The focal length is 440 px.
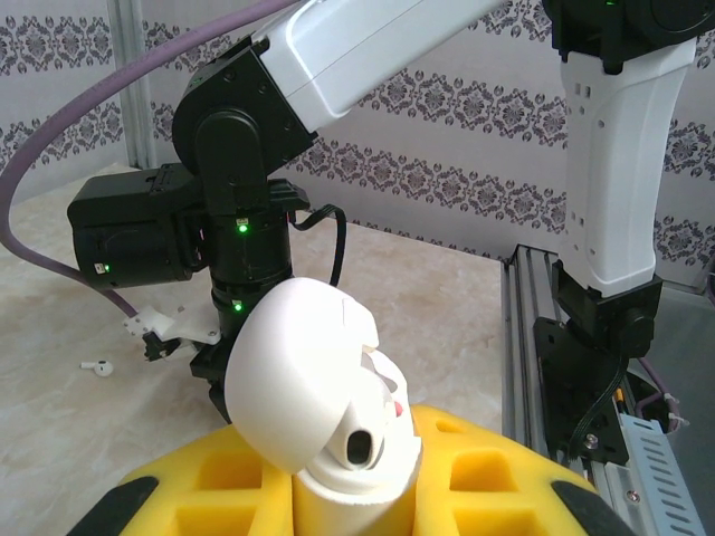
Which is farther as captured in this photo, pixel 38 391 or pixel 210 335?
pixel 38 391

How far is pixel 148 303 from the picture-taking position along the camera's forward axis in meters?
0.491

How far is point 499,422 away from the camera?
1.358ft

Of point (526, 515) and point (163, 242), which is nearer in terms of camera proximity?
point (526, 515)

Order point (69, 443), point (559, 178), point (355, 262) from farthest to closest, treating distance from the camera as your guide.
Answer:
point (559, 178) → point (355, 262) → point (69, 443)

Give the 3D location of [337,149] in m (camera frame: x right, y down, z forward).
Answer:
(-0.021, -0.210, 0.753)

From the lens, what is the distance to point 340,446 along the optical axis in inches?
2.39

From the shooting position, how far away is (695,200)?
635mm

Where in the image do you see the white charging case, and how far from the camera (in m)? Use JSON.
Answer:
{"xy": [318, 391], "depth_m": 0.058}

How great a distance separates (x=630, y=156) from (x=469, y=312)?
0.970ft

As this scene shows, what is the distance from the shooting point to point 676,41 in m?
0.241

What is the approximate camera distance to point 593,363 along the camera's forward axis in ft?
1.399

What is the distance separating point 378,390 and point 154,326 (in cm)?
31.0

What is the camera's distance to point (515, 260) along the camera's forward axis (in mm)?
726

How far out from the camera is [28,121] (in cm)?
63.8

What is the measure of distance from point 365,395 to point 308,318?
0.014 meters

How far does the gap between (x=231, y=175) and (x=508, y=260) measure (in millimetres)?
627

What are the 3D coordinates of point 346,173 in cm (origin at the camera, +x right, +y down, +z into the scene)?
(-0.5, -17.1, 76.9)
